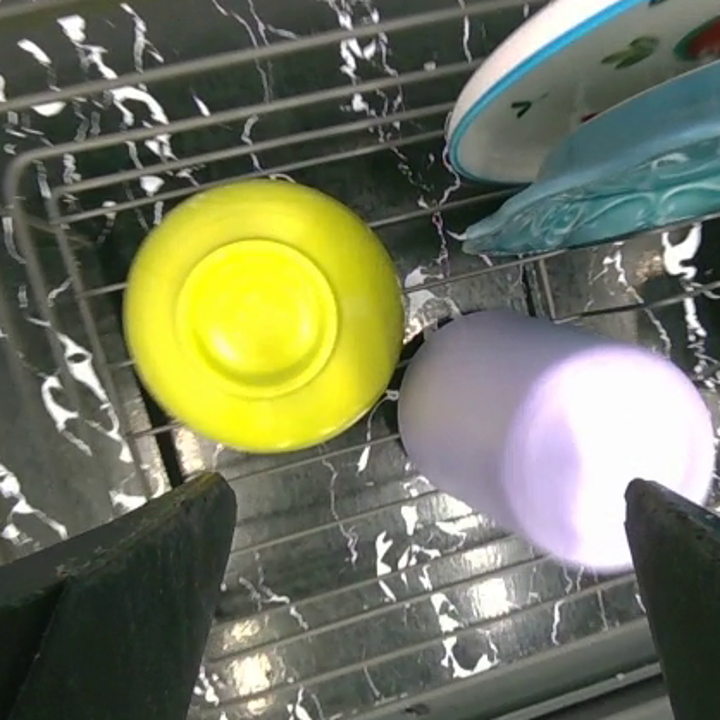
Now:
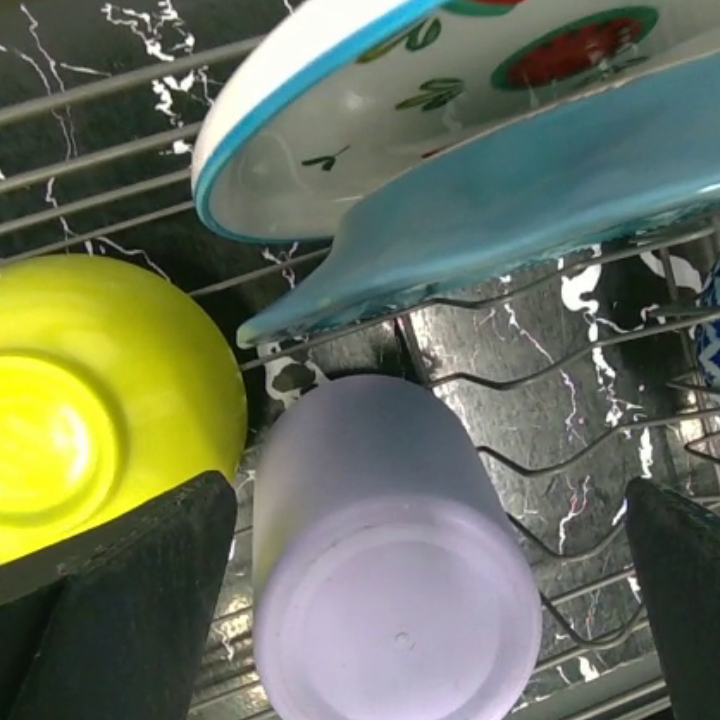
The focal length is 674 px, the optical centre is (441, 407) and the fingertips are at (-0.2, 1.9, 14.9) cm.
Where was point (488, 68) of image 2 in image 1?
[681, 33]
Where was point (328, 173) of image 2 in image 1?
[517, 120]
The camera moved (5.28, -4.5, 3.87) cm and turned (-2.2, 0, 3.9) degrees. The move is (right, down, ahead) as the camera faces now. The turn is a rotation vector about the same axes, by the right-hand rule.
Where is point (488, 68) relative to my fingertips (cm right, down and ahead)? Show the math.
Same point in image 1: (681, 33)
Lens distortion: small
Without the rotation = (681, 33) rotated by (2.2, 0, -3.9) degrees = (659, -18)
Shift in x = 659 - 488 = 171 px
Pixels from centre = 659 - 441 = 218 px
Depth = (focal length * move right - pixels from centre * move ahead) / shift = (674 * 5.28 - 218 * 3.87) / 171 = (3558.72 - 843.66) / 171 = 2715.06 / 171 = 15.9 cm
Right of the camera = (x - centre x) * depth / focal length = (488 - 441) * 15.9 / 674 = 1.1 cm
Down from the camera = (y - centre y) * depth / focal length = (68 - 407) * 15.9 / 674 = -8.0 cm
From the fingertips = (right, down, depth) - fingertips = (1.1, -8.0, 15.9) - (-0.2, 1.9, 14.9) = (1.3, -9.9, 1.0) cm
Is that point where the fingertips would close? no
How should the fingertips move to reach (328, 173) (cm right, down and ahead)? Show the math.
Same point in image 1: (517, 120)
Lens distortion: small
Without the rotation = (517, 120) rotated by (2.2, 0, -3.9) degrees = (497, 84)
Shift in x = 497 - 328 = 169 px
Pixels from centre = 497 - 441 = 56 px
Depth = (focal length * move right - pixels from centre * move ahead) / shift = (674 * 5.28 - 56 * 3.87) / 169 = (3558.72 - 216.72) / 169 = 3342 / 169 = 19.8 cm
Right of the camera = (x - centre x) * depth / focal length = (328 - 441) * 19.8 / 674 = -3.3 cm
Down from the camera = (y - centre y) * depth / focal length = (173 - 407) * 19.8 / 674 = -6.9 cm
From the fingertips = (right, down, depth) - fingertips = (-3.3, -6.9, 19.8) - (-0.2, 1.9, 14.9) = (-3.1, -8.8, 4.9) cm
Is that point where the fingertips would close? no
